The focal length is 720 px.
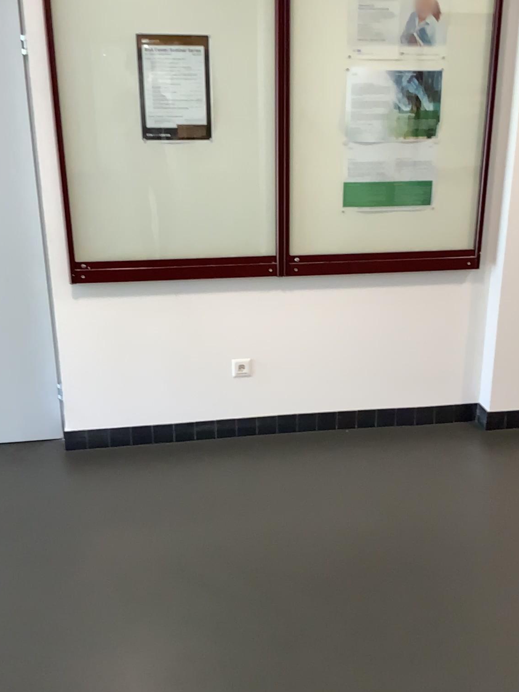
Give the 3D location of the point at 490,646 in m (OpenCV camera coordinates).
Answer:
(0.68, 0.89, 2.15)

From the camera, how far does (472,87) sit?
9.99ft

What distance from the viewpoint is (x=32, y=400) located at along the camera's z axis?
341 cm

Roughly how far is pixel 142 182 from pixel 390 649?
6.55 feet

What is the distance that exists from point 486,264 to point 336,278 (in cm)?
71

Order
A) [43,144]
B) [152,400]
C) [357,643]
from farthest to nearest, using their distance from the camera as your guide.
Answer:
1. [152,400]
2. [43,144]
3. [357,643]

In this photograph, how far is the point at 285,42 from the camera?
9.49 ft

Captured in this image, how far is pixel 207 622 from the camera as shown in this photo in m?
2.28

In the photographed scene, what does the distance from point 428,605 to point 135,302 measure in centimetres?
173

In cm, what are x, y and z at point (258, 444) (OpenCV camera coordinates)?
(-1, 46, 341)

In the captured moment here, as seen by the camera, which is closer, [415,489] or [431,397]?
[415,489]

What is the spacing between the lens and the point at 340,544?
2651 millimetres

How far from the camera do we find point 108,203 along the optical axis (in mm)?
3026

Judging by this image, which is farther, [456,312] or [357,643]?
[456,312]

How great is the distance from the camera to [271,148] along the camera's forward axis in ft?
9.92

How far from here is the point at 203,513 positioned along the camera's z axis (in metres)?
2.87

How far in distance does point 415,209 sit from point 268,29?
995 millimetres

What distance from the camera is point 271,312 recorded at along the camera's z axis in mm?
3301

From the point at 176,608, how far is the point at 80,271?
4.83ft

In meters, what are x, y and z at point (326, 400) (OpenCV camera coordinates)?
(0.32, 0.26, 3.49)

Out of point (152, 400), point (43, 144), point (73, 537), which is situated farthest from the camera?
point (152, 400)

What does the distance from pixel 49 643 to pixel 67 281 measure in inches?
58.2

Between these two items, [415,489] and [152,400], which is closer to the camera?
[415,489]
